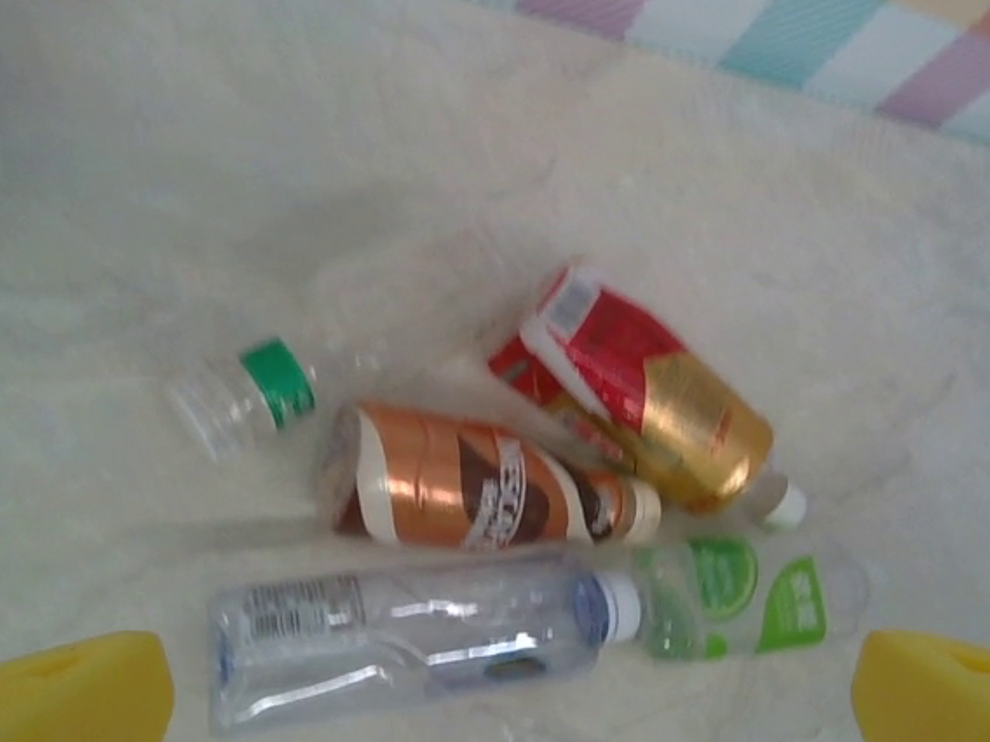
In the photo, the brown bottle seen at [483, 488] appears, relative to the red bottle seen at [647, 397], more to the left.
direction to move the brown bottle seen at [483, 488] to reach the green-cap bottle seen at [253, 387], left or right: left
